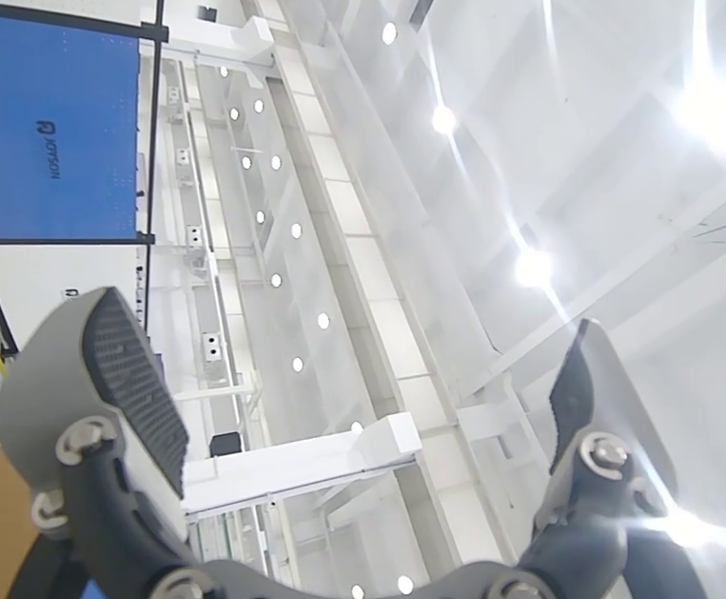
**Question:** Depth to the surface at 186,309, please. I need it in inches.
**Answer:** Along the camera's viewing axis, the surface at 186,309 is 304.3 in out.

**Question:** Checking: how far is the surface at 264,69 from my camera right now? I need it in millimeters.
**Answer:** The camera sees the surface at 264,69 at a depth of 8365 mm.

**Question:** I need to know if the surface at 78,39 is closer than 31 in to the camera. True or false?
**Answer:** false

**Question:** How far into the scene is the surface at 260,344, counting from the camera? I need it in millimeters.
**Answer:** Along the camera's viewing axis, the surface at 260,344 is 8376 mm out.

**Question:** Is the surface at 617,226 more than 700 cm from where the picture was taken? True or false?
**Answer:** false

